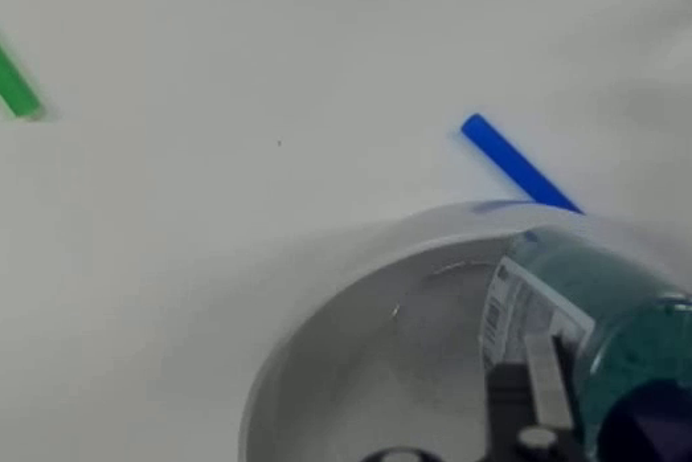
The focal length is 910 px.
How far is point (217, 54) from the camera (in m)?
0.28
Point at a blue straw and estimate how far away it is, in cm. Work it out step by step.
Position in the image: (487, 138)
Endpoints: (467, 120), (559, 207)
Apparent size = √((559 − 467)² + (207 − 120)²) = 127 px
Physical size ≈ 4.5 cm
Depth = focal length × physical size ÷ apparent size = 910 × 4.5 ÷ 127 = 32.2 cm
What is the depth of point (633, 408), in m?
0.16
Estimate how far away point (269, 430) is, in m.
0.28
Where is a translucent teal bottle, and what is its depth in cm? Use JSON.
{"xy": [646, 334], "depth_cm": 16.1}
